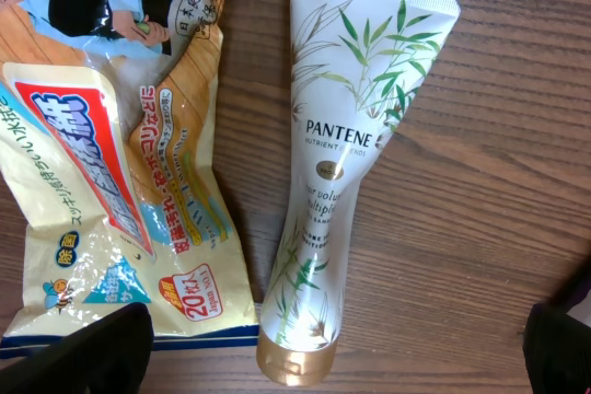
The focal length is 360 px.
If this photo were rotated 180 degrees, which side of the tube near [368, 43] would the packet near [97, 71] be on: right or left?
right
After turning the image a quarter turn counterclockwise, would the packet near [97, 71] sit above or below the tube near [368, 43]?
below
